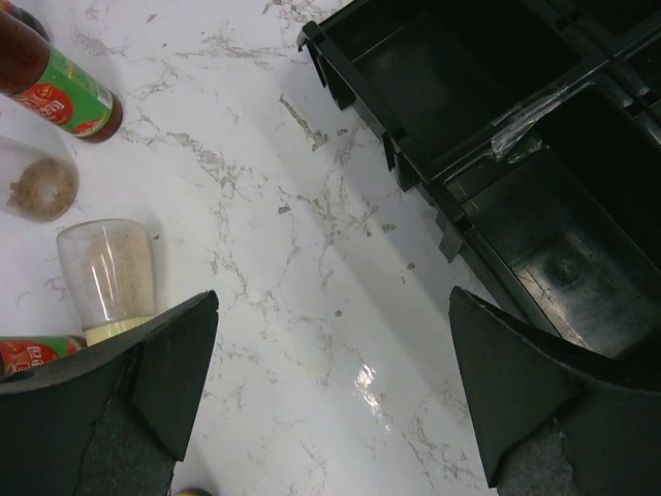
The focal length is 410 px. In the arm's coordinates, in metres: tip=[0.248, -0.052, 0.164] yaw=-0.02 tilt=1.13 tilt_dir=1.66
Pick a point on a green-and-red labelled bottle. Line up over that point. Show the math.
Green-and-red labelled bottle: pixel (39, 78)
Spot straight below the gripper: (381, 324)
Error right in the picture ≈ -0.237 m
Error up in the picture ≈ 0.177 m
Picture right, in the arm's axes = (cos(yaw), sin(yaw)) = (cos(-0.02), sin(-0.02)) = (1.000, -0.020)
Picture up, in the arm's axes = (-sin(yaw), cos(yaw)) = (0.020, 1.000)
Move = error right × picture right + error up × picture up = -0.237 × (1.000, -0.020) + 0.177 × (0.020, 1.000) = (-0.233, 0.182) m
Target = tip + move = (0.248, -0.052) + (-0.233, 0.182) = (0.015, 0.130) m
Length of the move = √((-0.233)² + 0.182²) = 0.296 m
Lined up before moving (within 0.02 m)? 0.296 ≥ 0.02, so no
